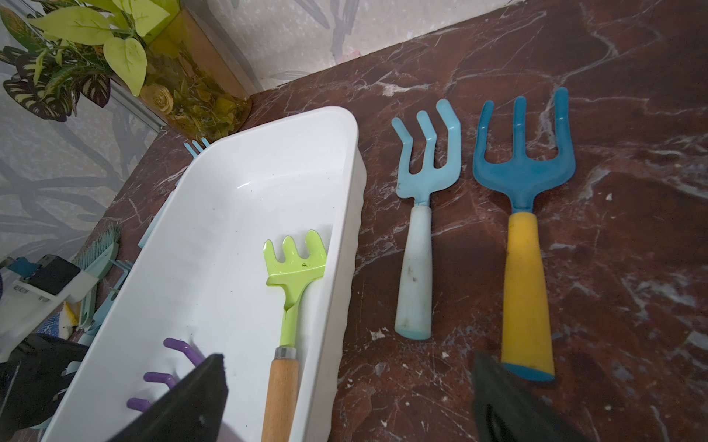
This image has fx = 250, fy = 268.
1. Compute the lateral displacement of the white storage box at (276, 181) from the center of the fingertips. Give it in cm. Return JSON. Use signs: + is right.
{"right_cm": -9.9}
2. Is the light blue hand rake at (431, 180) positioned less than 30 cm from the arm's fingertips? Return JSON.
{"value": true}
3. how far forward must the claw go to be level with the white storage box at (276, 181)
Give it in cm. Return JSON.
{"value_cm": 27.0}
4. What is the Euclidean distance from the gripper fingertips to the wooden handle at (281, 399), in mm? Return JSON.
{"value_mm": 130}
